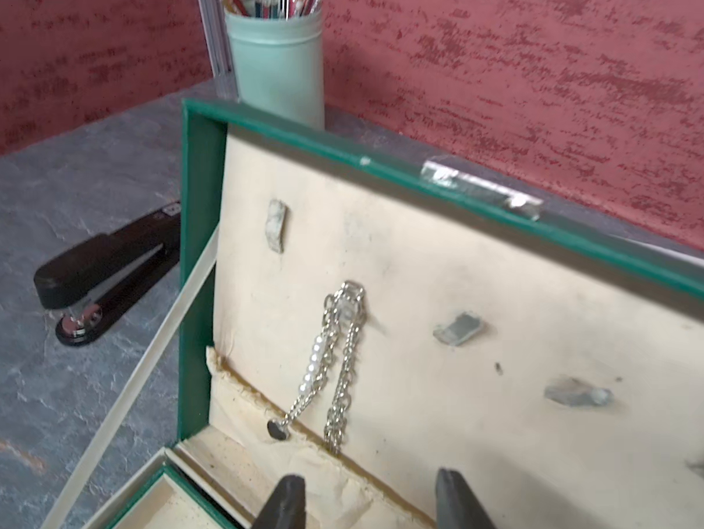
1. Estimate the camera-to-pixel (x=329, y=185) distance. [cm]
about 14.8 cm
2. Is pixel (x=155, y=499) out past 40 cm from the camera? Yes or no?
no
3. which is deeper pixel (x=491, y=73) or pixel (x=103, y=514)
pixel (x=491, y=73)
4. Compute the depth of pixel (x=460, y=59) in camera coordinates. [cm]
about 50.2 cm
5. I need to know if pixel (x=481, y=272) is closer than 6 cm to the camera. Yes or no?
no
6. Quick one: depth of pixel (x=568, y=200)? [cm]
about 47.3 cm
